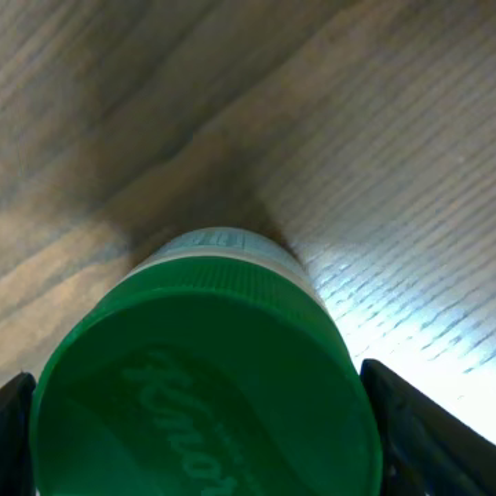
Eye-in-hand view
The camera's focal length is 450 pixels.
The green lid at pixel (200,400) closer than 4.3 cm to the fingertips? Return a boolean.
True

